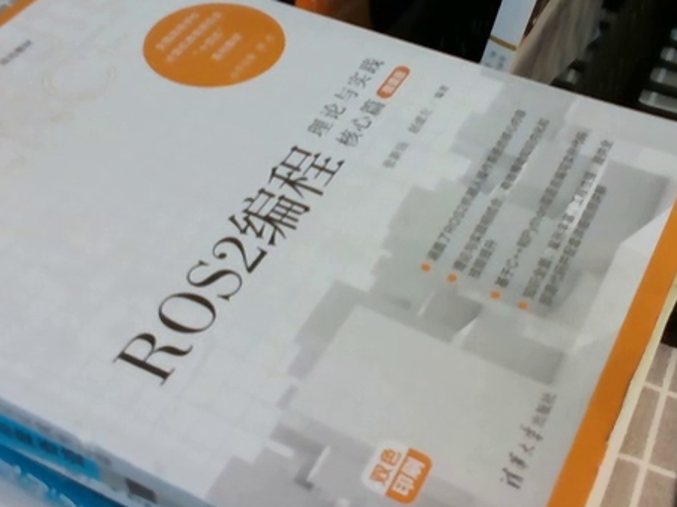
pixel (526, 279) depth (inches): 10.4
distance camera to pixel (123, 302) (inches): 10.2
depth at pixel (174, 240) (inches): 10.7
